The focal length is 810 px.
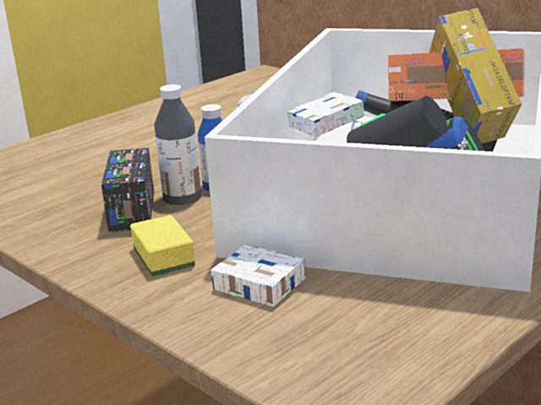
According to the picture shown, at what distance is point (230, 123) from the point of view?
1058mm

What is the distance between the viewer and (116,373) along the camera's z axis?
89.98 inches

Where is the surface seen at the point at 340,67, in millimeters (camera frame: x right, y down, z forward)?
(132, -258, 1532)

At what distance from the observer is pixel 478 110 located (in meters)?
1.143

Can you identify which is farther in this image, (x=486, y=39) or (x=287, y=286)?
(x=486, y=39)

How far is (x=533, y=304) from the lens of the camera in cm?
93.0

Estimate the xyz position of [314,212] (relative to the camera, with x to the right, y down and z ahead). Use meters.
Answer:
(0.055, 0.012, 1.001)

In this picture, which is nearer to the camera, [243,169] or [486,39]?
[243,169]

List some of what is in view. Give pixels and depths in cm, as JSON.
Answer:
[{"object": "bottle", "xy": [177, 149], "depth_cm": 119.9}, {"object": "sponge", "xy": [162, 245], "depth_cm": 103.4}, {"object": "box", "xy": [259, 274], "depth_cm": 97.0}]

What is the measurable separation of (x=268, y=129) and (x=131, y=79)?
1.592m

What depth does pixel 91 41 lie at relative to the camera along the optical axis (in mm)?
2556

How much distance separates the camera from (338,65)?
5.026 feet

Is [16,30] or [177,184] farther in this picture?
[16,30]

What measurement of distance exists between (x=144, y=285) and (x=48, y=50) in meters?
1.630

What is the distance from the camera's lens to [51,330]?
8.226 ft

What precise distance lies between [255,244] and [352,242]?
130 millimetres

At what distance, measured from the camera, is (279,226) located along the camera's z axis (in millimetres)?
1026

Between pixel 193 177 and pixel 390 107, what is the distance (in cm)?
33.2
